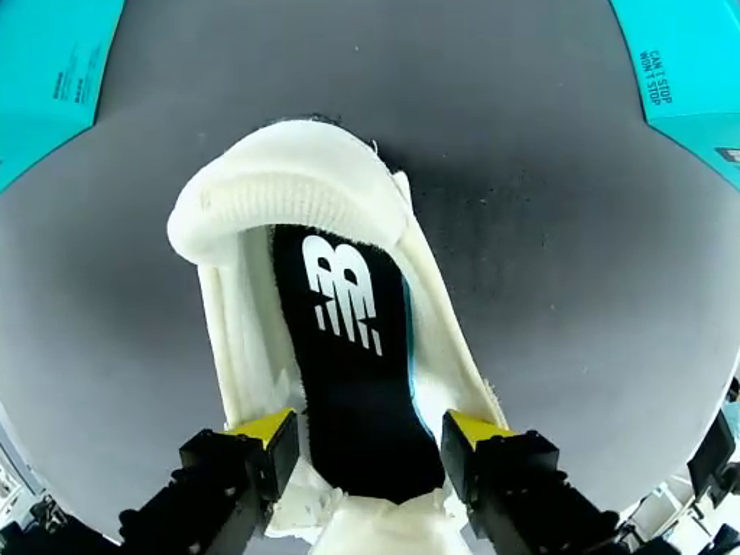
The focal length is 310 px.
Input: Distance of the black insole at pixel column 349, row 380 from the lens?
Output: roughly 5.5 in
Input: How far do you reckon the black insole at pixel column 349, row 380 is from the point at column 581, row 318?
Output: roughly 7.0 in
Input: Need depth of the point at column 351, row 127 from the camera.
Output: roughly 5.9 in
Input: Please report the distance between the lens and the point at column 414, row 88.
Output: roughly 5.7 in
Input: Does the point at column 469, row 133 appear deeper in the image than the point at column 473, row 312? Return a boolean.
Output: false
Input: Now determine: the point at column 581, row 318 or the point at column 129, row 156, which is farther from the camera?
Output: the point at column 581, row 318
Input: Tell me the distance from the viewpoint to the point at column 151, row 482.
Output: roughly 8.1 in
